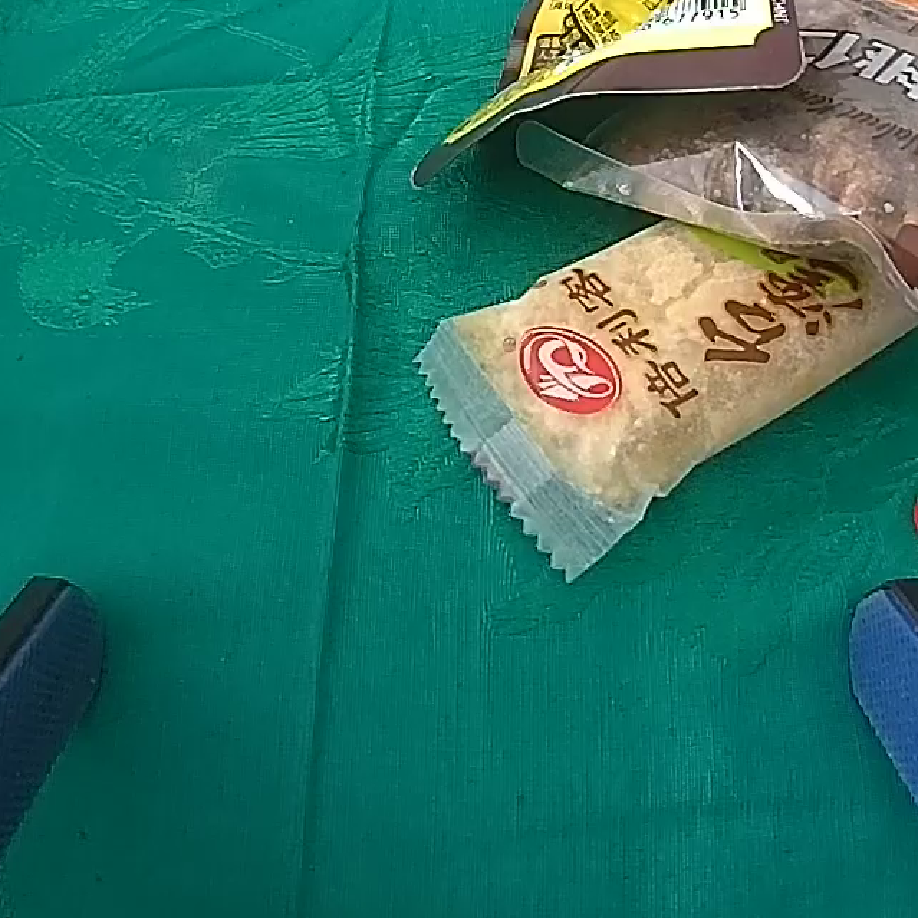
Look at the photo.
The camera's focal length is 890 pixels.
Operator: In the image, to move the pale cracker packet to the green cloth near (173, 209), is the direction down or up? Answer in JSON.
Robot: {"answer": "up"}
Operator: In the picture, is the green cloth near (173, 209) further left or further right than the pale cracker packet? Answer in JSON.
Robot: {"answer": "left"}
Operator: Compared with 1.5 centimeters, is the pale cracker packet narrower? Answer in JSON.
Robot: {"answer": false}
